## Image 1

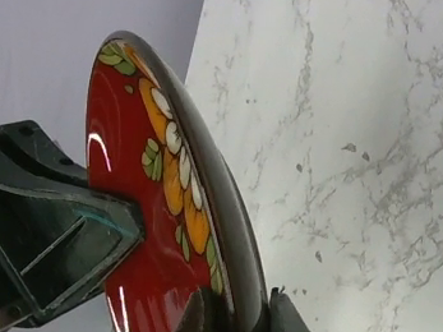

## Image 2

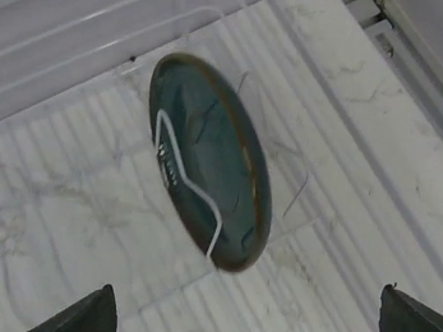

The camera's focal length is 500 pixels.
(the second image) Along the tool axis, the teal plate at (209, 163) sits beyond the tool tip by 13.7 cm.
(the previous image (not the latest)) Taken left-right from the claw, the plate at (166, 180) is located 2.7 cm left.
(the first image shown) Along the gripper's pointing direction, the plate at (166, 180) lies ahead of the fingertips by 4.2 cm.
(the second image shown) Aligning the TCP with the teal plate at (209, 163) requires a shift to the left.
